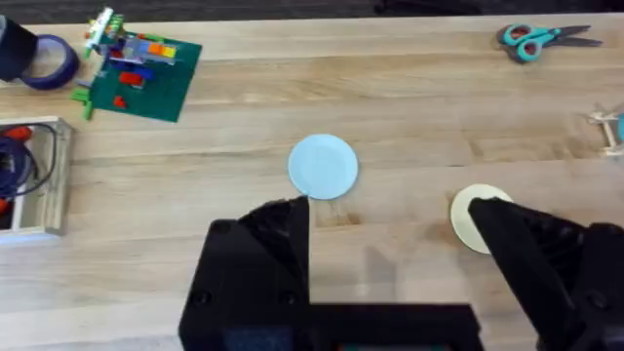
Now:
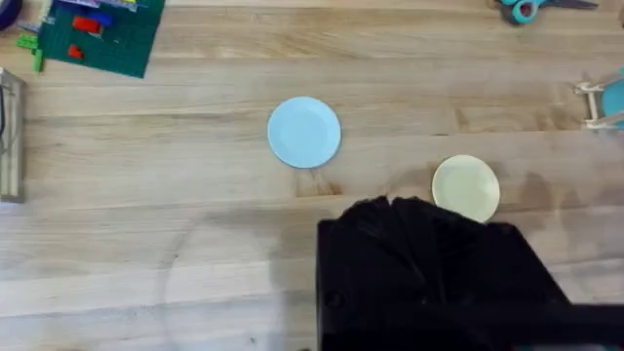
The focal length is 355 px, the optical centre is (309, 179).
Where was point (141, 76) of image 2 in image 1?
[175, 121]
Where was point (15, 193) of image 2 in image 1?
[57, 226]
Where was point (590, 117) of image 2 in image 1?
[608, 145]
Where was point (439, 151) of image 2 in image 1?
[456, 181]
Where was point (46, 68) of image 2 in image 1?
[94, 117]
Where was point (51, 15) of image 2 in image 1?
[103, 70]
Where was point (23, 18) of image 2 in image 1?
[79, 75]
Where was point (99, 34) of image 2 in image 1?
[141, 86]
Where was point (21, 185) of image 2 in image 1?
[63, 219]
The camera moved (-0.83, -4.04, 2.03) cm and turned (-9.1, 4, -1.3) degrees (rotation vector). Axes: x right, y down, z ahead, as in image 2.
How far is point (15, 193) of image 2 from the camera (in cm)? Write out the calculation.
In image 1: (57, 226)
Lens distortion: small
With the camera's turn undone = (57, 226) rotated by (9.1, -4, 1.3) degrees = (19, 164)
Disparity in y = 164 - 193 = -29 px
Pixels from centre = 164 - 179 = -15 px
Depth = (focal length · move down - pixels from centre · move ahead) / disparity = (355 · (-4.04) - (-15) · 2.03) / (-29) = (-1434.2 - (-30.45)) / (-29) = -1403.75 / (-29) = 48.4 cm
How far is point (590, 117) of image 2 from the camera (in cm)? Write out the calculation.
In image 1: (608, 145)
Lens distortion: small
With the camera's turn undone = (608, 145) rotated by (9.1, -4, 1.3) degrees = (576, 97)
Disparity in y = 97 - 117 = -20 px
Pixels from centre = 97 - 179 = -82 px
Depth = (focal length · move down - pixels from centre · move ahead) / disparity = (355 · (-4.04) - (-82) · 2.03) / (-20) = (-1434.2 - (-166.46)) / (-20) = -1267.74 / (-20) = 63.4 cm
